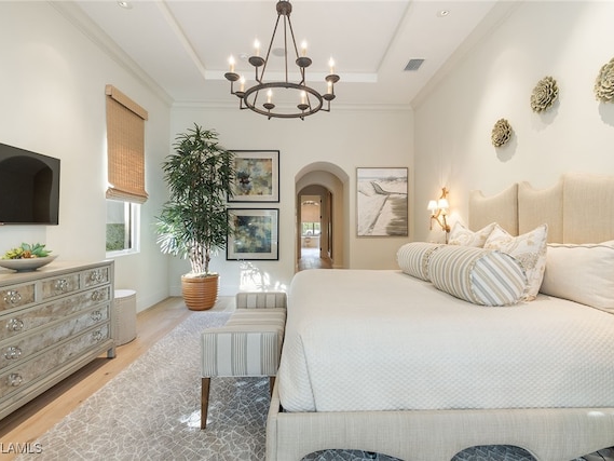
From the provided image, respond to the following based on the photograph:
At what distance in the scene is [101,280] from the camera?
2434 millimetres

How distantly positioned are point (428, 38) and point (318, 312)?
3247mm

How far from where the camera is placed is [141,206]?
4037 millimetres

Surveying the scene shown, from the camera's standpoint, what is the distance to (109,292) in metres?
2.52

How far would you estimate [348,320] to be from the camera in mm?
1308

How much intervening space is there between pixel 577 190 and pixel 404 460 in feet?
6.21

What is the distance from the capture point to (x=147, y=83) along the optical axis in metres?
4.02

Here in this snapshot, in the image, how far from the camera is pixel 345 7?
2.80 metres

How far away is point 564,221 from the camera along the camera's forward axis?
190 centimetres

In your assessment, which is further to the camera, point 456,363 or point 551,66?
point 551,66

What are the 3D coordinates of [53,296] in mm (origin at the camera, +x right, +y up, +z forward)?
(-1673, -436, 1964)

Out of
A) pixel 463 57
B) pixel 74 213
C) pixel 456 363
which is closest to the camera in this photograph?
pixel 456 363

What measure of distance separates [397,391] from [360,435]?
0.76 ft

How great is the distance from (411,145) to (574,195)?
3313 mm

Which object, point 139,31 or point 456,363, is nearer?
point 456,363

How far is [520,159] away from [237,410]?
9.66ft

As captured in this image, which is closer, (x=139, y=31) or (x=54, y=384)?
(x=54, y=384)

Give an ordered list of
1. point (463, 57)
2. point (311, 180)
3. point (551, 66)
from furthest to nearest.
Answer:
point (311, 180) > point (463, 57) > point (551, 66)

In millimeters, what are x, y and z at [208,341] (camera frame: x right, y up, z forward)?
(-558, -636, 1677)

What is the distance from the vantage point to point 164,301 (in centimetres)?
446

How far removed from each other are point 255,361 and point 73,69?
3138mm

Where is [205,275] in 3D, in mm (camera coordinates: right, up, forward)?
(-1412, -635, 4106)

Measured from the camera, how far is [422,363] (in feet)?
4.01
